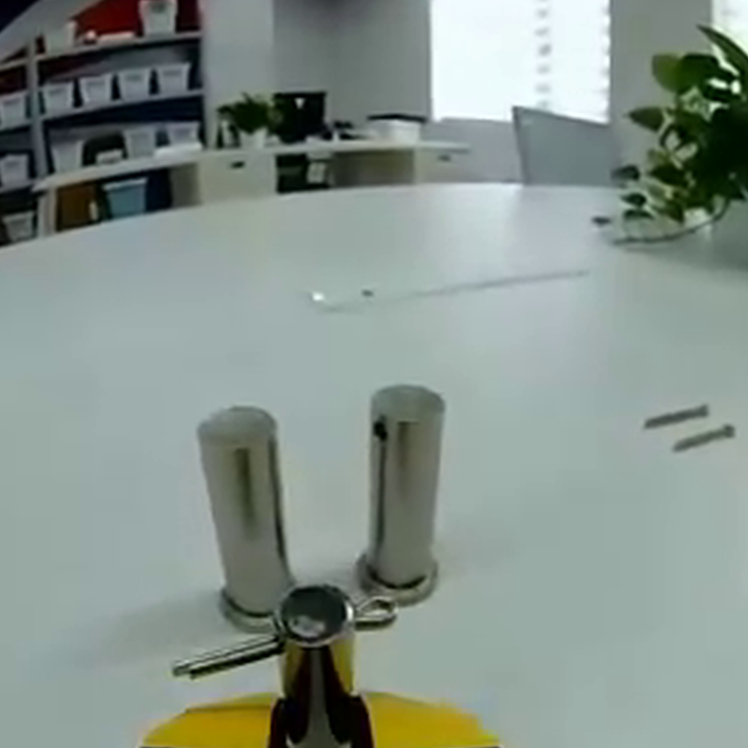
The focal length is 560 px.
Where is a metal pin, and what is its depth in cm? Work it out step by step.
Position in the image: (237, 438)
Edges: (214, 522), (282, 514)
Span in the image = sqrt((282 - 214)^2 + (522 - 514)^2) = 68 px
True span ≈ 1.8 cm
Depth = focal length * true span / span in the image = 560 * 1.8 / 68 = 14.8 cm
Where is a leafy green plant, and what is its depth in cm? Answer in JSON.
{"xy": [738, 131], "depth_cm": 50.1}
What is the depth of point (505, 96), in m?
3.042
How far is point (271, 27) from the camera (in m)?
4.235
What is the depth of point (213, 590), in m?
0.178
